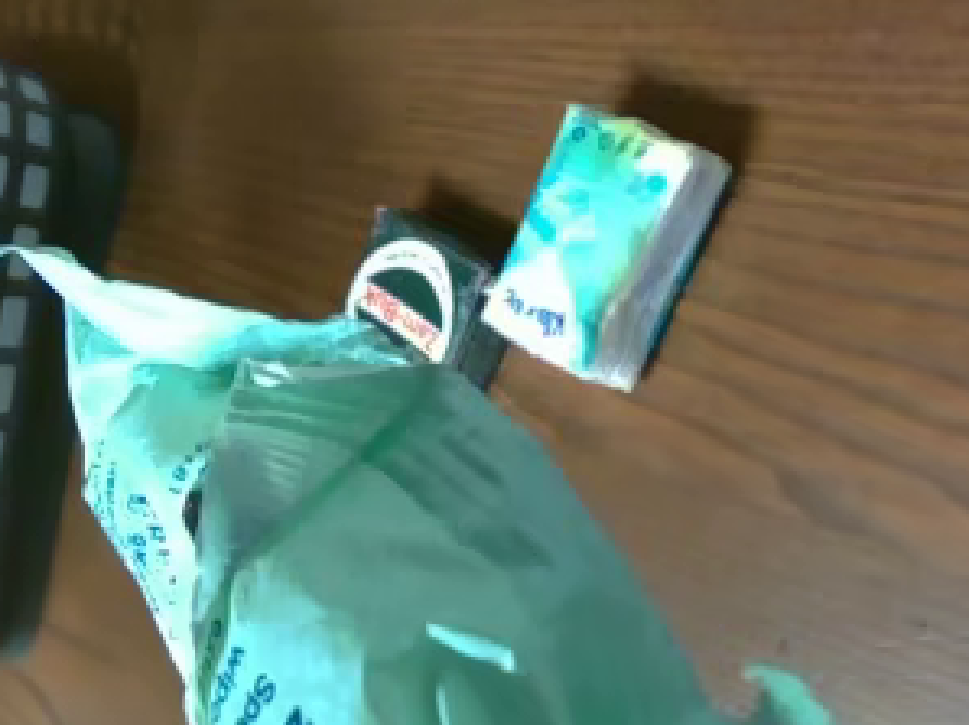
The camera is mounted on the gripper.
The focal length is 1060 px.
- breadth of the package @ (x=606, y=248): 5.1 centimeters.
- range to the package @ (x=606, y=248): 30.5 centimeters.
